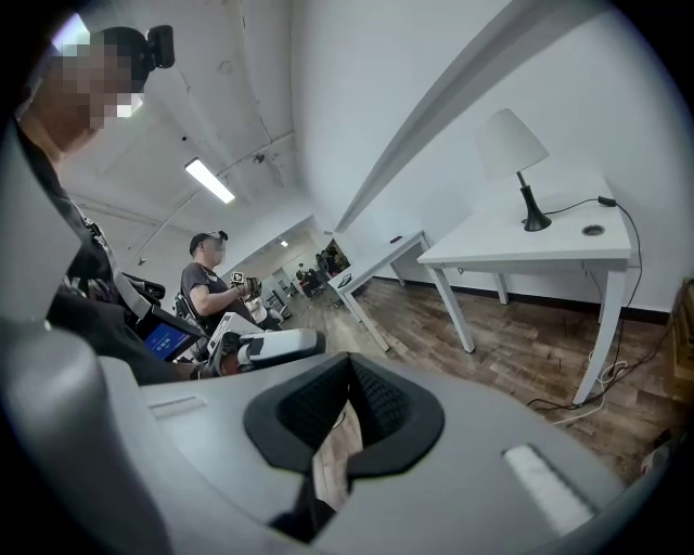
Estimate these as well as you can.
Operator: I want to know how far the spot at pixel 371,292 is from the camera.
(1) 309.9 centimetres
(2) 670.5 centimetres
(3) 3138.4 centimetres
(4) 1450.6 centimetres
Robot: 1
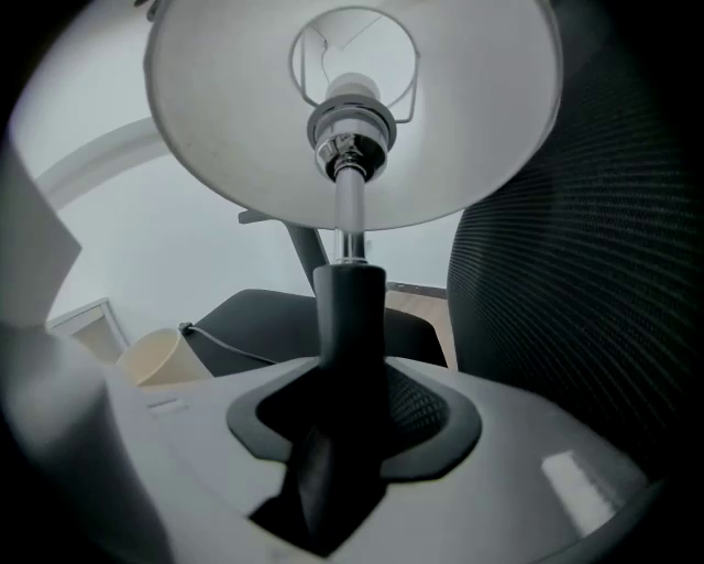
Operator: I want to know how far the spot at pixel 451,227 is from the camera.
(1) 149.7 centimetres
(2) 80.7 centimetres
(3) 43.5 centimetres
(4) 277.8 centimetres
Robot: 2
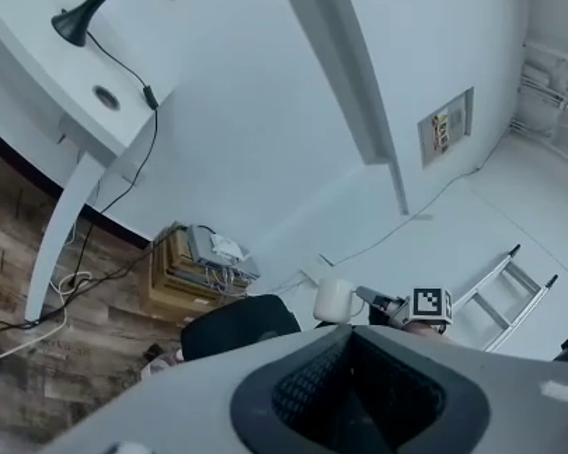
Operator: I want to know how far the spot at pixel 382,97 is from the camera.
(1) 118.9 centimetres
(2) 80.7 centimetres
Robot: 2
